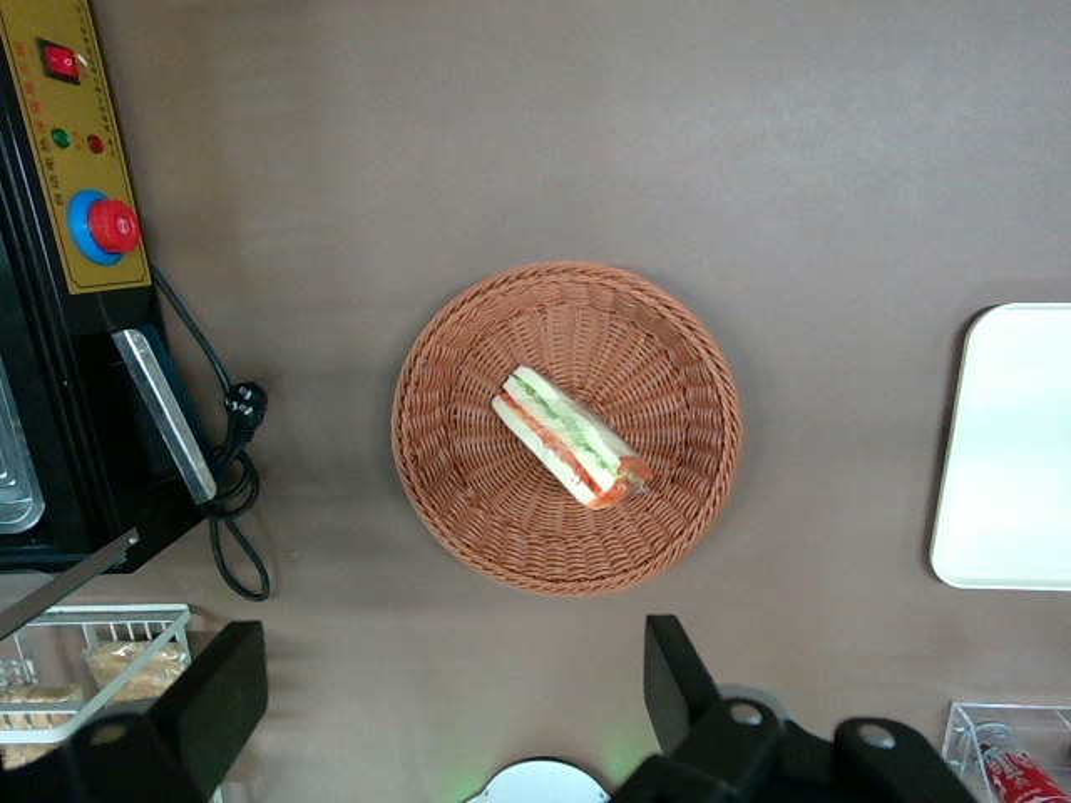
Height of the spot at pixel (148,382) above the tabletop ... 0.105 m.
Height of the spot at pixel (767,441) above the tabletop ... 0.000 m.
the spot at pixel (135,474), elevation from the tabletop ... 0.089 m.
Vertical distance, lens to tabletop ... 0.578 m.
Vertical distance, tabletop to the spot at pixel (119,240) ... 0.057 m.
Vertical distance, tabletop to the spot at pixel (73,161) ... 0.076 m.
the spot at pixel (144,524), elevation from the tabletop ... 0.096 m.
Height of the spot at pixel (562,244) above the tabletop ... 0.000 m.
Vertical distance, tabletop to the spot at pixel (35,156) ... 0.115 m.
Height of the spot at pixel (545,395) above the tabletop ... 0.059 m.
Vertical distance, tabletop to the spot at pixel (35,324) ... 0.149 m.
